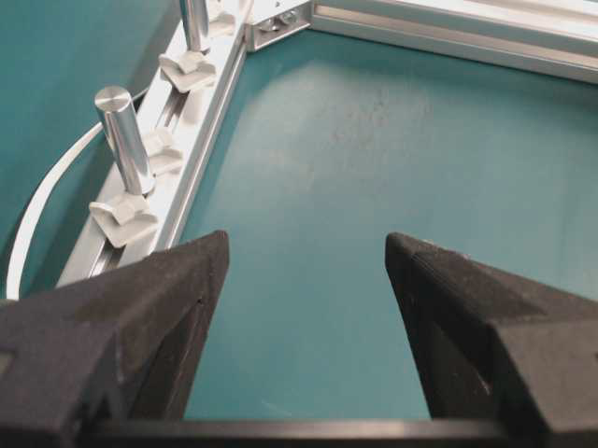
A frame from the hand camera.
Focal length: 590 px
depth to point 190,68: 9.7 inches
camera depth of point 400,129: 10.9 inches
depth reading for point 408,376: 8.6 inches
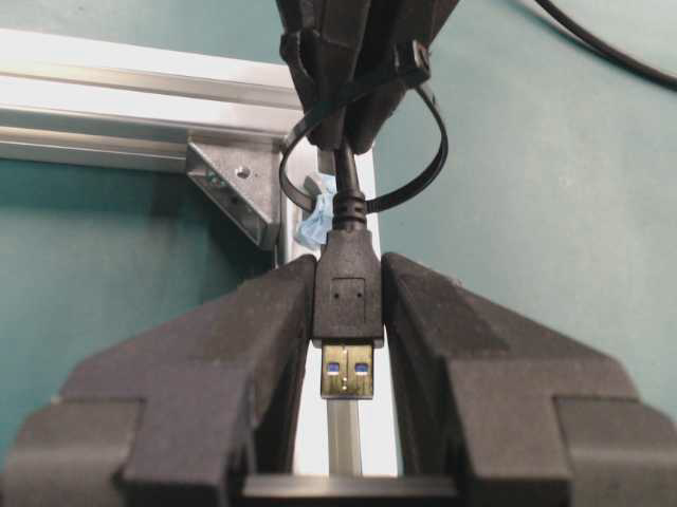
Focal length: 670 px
depth to point 342,310: 5.5 inches
camera depth of point 269,142: 8.4 inches
depth reading for point 54,93: 8.2 inches
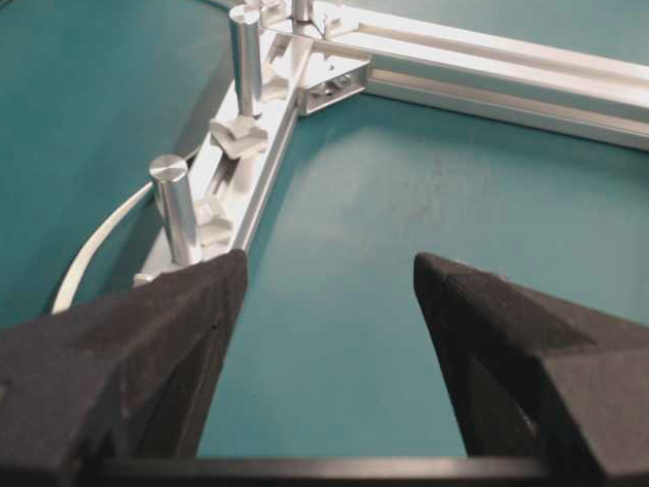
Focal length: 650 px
depth to point 109,153: 11.4 inches
camera depth of point 109,303: 4.6 inches
depth reading for point 595,22: 14.2 inches
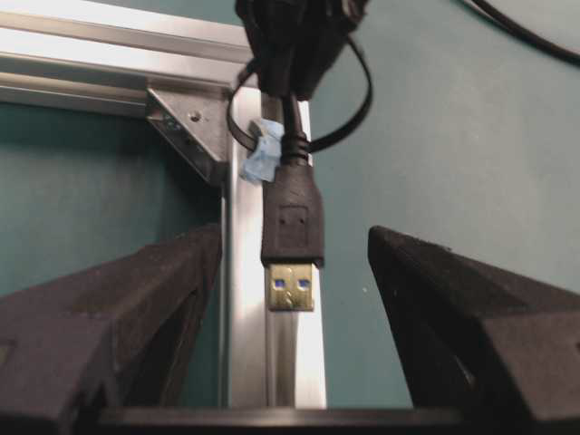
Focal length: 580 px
depth to point 62,83: 8.4 inches
camera depth of point 393,279: 5.6 inches
depth reading for point 569,375: 3.2 inches
